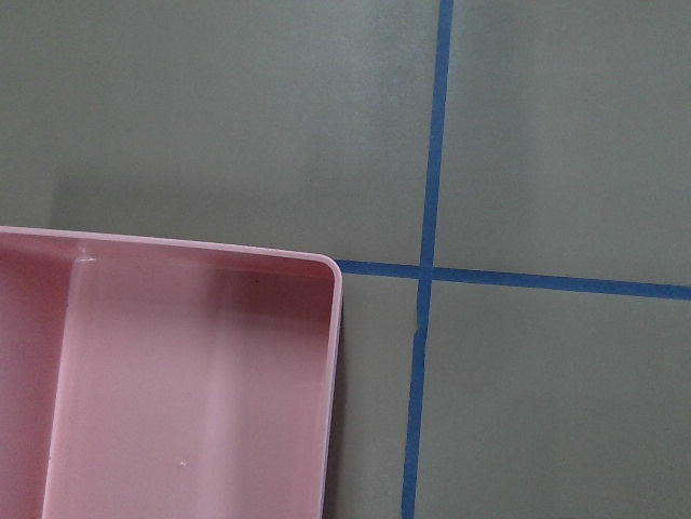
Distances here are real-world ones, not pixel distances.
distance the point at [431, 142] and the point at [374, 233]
8.5 centimeters
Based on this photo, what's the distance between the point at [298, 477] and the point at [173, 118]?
30.5 centimeters
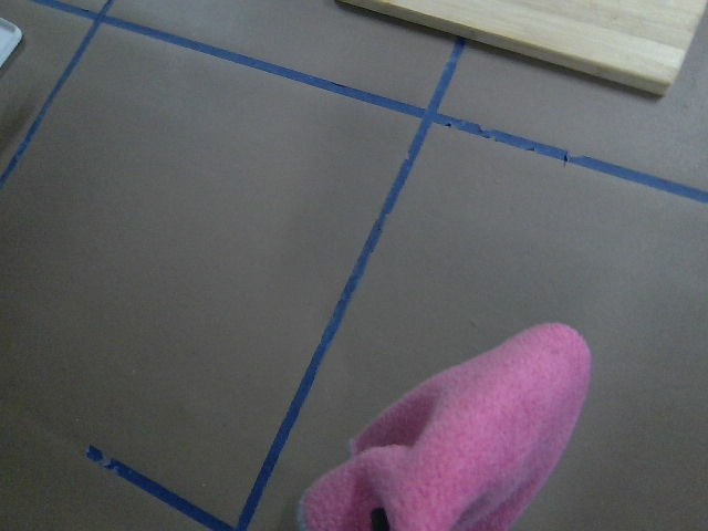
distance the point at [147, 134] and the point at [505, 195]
36.0 centimeters
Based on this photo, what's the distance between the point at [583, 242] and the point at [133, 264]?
40.6 centimeters
